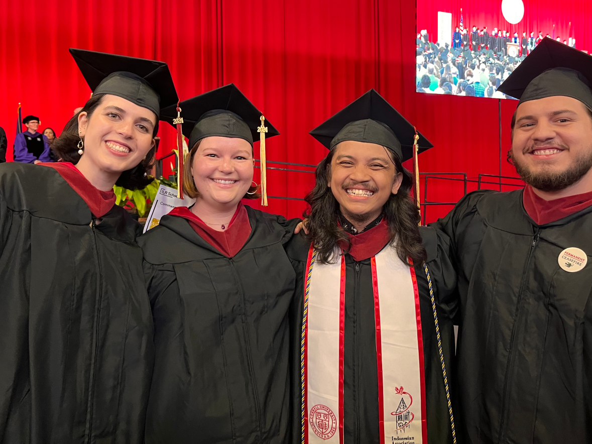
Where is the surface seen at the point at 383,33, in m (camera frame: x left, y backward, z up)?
(-1.87, -9.50, 4.01)

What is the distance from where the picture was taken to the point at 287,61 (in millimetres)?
8946

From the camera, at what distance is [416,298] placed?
2.11 m

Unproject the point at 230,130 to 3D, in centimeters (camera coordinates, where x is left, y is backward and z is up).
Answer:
(34, -231, 47)

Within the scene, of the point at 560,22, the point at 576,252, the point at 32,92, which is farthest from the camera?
the point at 560,22

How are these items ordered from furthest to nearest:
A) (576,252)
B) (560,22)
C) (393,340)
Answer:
1. (560,22)
2. (393,340)
3. (576,252)

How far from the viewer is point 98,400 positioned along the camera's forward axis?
1799 millimetres

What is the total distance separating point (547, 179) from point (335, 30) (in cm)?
823

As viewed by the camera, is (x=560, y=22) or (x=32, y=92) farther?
(x=560, y=22)

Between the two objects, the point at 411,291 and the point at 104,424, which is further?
the point at 411,291

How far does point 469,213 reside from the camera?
223 centimetres

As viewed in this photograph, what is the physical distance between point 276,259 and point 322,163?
676 millimetres

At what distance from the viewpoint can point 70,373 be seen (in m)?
1.72

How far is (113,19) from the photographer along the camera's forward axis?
7.78m

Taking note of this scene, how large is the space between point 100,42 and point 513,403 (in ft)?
26.8

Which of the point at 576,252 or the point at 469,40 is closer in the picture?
the point at 576,252

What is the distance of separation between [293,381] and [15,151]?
7221 millimetres

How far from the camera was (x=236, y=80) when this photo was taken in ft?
28.0

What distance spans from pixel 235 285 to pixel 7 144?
24.6ft

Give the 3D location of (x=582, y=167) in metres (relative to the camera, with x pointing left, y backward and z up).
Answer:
(-1.20, -1.85, 0.23)

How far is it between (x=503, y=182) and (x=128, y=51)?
8986 mm

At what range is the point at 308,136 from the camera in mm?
9145

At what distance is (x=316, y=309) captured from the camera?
7.03ft
